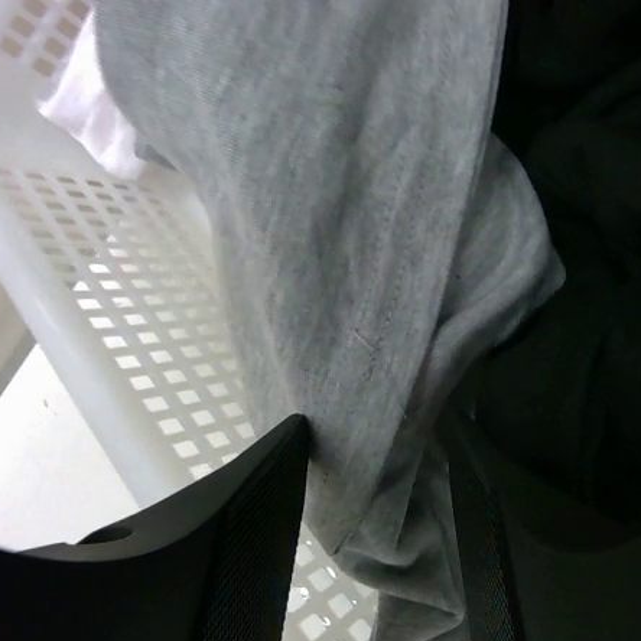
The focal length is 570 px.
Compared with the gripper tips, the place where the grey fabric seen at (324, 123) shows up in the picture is higher.
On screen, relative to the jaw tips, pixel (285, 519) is lower.
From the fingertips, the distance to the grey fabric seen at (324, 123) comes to 74 mm.
